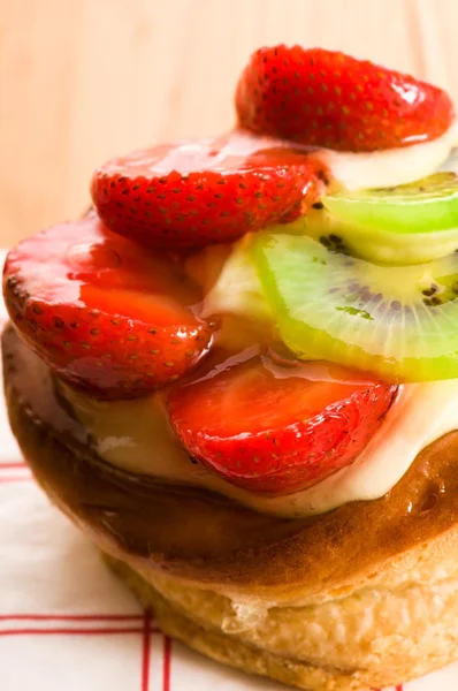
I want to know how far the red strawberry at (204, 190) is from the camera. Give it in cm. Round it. about 19 centimetres
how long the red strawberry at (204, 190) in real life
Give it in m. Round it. about 0.03 metres
